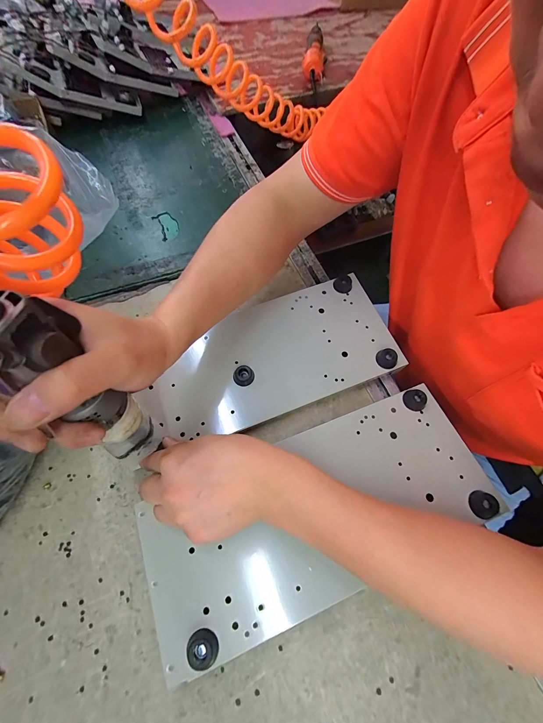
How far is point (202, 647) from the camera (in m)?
0.238
